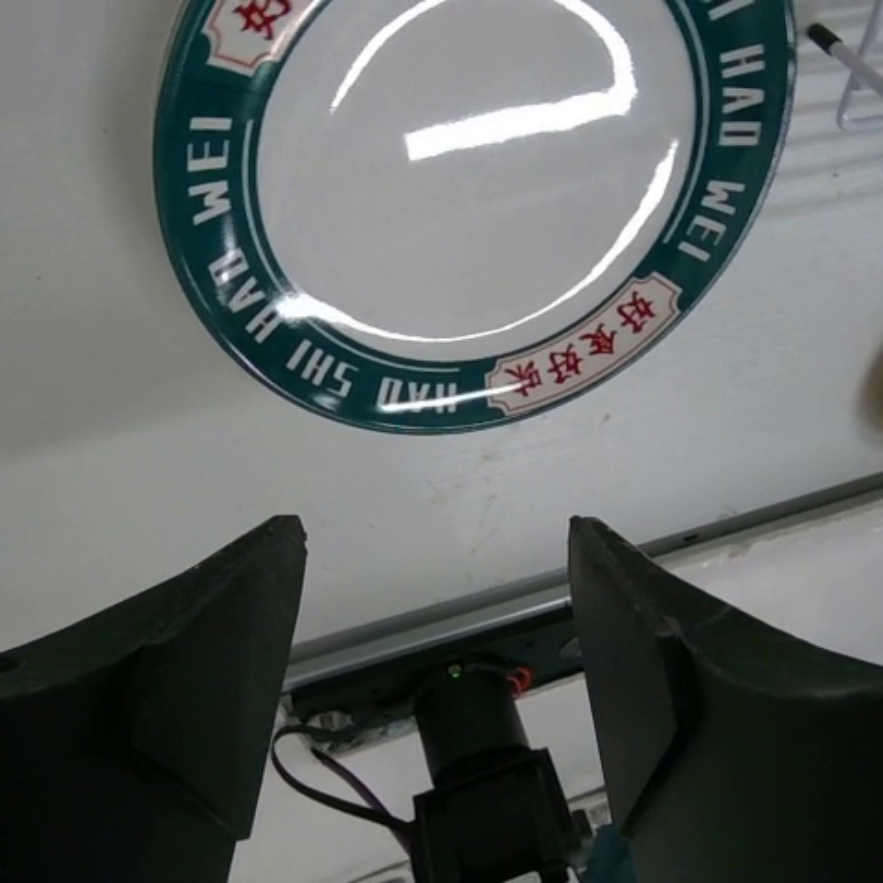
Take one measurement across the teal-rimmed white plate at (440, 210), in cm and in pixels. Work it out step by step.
Real size ≈ 17.8 cm
Opposite edges: (160, 217), (753, 217)
Size in pixels = 753 - 160 = 593 px
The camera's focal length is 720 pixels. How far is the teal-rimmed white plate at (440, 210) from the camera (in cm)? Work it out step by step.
Depth = focal length · real size / size in pixels = 720 · 17.8 / 593 = 21.6 cm
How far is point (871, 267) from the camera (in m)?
0.300
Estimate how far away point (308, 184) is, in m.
0.198
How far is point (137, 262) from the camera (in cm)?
21.0
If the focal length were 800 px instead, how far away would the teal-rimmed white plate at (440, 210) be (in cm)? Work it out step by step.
Depth = focal length · real size / size in pixels = 800 · 17.8 / 593 = 24.0 cm
